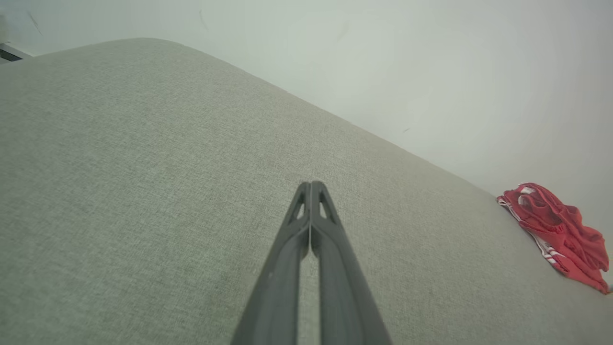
What's the camera-distance offset of the spot at pixel <270, 50> beyond the spot at pixel <88, 244> (centimetres)?
41.8 centimetres

What's the camera depth reading for the spot at pixel <407, 229> (centimetres)?
26.7 centimetres

Distance from camera: which is greater, the spot at pixel <226, 87> or the spot at pixel <519, 49>?
The spot at pixel <519, 49>

Distance of the spot at pixel <103, 65> from the lens (centimetres)?
26.8 centimetres

Give me the range from the camera to the spot at pixel <116, 293>. Use centimetres.
13.2 centimetres

How far is the spot at pixel <519, 49> located from the spot at pixel <88, 244> (centimetres)?
81.2 centimetres

If you measured straight from the spot at pixel <103, 65> to the spot at pixel <226, 87> with a ruler, what would you get (centimetres)?
14.7 centimetres

